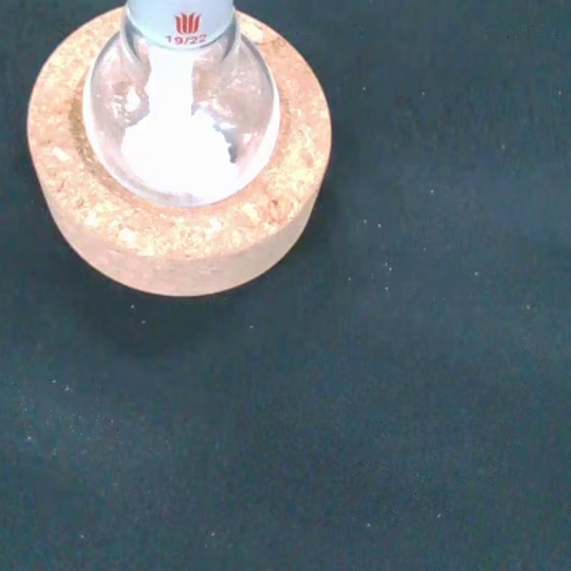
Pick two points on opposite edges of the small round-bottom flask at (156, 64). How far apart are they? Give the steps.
Physical span ≈ 4.3 cm
Endpoints: (95, 61), (269, 72)
Span in pixels = √((269 - 95)² + (72 - 61)²) = 174 px
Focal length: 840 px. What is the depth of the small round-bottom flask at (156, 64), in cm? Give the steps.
Depth = focal length · physical span / span in pixels = 840 · 4.3 / 174 = 20.8 cm
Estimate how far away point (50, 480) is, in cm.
21.0
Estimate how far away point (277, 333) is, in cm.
23.3
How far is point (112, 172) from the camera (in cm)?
20.9
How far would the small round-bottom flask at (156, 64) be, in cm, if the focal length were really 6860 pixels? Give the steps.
Depth = focal length · physical span / span in pixels = 6860 · 4.3 / 174 = 169.5 cm
